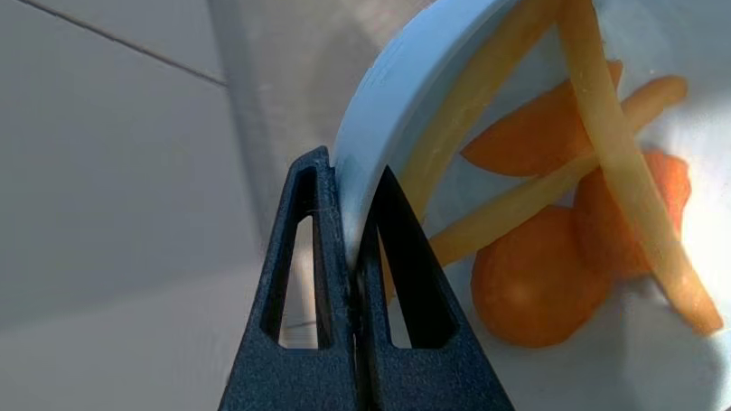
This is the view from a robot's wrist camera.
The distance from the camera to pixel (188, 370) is 408 mm.
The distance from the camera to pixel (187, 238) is 448 mm.
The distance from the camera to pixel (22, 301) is 287 mm.
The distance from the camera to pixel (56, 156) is 336 mm.
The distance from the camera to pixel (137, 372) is 357 mm.
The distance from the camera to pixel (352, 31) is 630 mm.
